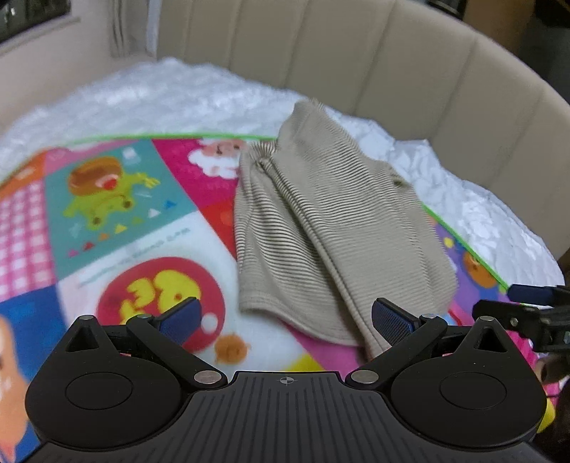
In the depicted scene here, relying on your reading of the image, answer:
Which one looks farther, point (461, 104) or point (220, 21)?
point (220, 21)

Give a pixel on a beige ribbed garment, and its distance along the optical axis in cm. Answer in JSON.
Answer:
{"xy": [331, 228], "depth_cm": 26.8}

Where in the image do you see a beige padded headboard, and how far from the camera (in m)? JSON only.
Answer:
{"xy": [356, 53], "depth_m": 0.475}

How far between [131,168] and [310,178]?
0.254 m

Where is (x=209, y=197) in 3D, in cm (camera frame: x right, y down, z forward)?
(-9.5, -4.7, 31.9)

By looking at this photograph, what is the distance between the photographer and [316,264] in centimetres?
26.2

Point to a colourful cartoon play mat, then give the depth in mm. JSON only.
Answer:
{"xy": [118, 214], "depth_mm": 276}

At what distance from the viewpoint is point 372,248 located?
0.257m

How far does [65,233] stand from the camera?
0.239 metres

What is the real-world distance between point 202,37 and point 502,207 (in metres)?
0.940

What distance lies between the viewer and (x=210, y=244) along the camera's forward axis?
0.277 m

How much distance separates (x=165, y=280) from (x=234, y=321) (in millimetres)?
79

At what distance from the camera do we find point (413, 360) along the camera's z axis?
0.068m

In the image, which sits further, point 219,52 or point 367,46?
point 219,52

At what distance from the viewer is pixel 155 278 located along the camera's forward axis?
0.781 ft

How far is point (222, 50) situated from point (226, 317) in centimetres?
72.4

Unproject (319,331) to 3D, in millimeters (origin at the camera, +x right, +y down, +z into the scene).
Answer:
(30, 88, 230)

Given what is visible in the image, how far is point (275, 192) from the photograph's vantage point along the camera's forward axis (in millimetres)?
308

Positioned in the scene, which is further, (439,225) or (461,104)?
(461,104)

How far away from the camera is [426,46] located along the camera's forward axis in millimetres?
389
